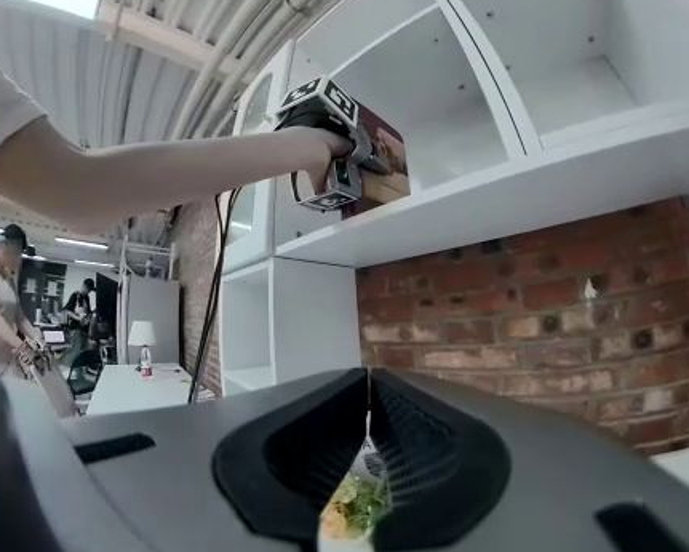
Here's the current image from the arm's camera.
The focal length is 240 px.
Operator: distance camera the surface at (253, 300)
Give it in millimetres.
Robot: Around 647 millimetres.
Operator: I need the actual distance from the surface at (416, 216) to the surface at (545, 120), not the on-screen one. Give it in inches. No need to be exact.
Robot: Around 14 inches.
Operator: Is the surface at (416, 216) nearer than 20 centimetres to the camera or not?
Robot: No.
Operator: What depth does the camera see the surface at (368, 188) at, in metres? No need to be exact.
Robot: Around 0.34 metres.
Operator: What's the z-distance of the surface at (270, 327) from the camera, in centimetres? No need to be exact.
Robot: Around 41 centimetres.
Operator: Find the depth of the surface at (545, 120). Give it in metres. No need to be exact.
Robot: Around 0.30 metres.
